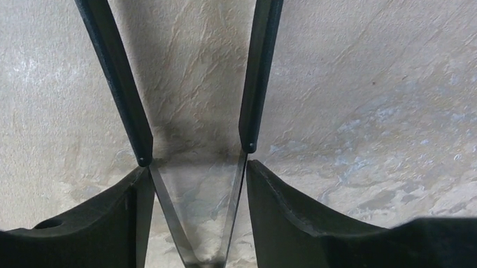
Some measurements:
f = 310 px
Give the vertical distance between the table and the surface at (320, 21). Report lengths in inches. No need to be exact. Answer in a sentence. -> Relative to the table, the height of the surface at (320, 21) is 0 inches.
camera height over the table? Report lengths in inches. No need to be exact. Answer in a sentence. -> The camera is 5 inches above the table.
